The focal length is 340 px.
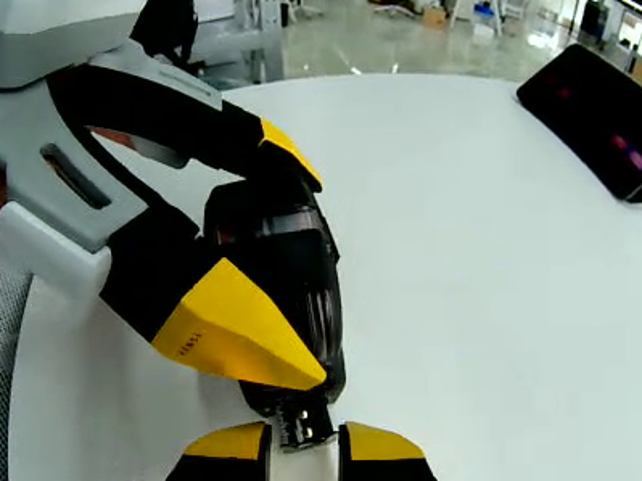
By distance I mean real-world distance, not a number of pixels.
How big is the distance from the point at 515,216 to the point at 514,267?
5.3cm

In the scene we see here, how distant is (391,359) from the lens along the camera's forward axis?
0.173 meters

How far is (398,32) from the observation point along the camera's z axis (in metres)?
2.969

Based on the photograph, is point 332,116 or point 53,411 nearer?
point 53,411

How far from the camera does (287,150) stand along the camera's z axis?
0.161m

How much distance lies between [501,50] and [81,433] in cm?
411.7

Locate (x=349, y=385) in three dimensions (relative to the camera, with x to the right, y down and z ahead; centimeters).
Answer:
(1.5, 7.4, 16.4)

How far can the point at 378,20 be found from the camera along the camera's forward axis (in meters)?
3.268

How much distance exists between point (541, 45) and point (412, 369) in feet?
16.452

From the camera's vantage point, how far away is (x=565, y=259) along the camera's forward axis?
211 millimetres

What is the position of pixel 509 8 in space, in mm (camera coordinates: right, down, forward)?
(2710, -3312, 3475)

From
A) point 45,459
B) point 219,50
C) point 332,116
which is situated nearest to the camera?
point 45,459

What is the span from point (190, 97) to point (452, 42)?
3.660 meters

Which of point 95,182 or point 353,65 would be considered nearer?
point 95,182

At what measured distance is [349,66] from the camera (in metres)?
2.258

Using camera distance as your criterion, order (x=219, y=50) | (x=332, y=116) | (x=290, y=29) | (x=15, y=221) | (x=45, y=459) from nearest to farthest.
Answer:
(x=15, y=221) < (x=45, y=459) < (x=332, y=116) < (x=219, y=50) < (x=290, y=29)

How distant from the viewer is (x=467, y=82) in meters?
0.417

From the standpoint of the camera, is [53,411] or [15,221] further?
[53,411]

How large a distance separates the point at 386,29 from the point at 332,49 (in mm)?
982

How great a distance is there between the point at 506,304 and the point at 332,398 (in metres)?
0.129

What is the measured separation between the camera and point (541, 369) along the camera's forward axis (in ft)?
0.529

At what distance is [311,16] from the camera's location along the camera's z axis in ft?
10.803

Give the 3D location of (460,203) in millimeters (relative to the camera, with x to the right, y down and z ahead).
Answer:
(108, -29, 248)
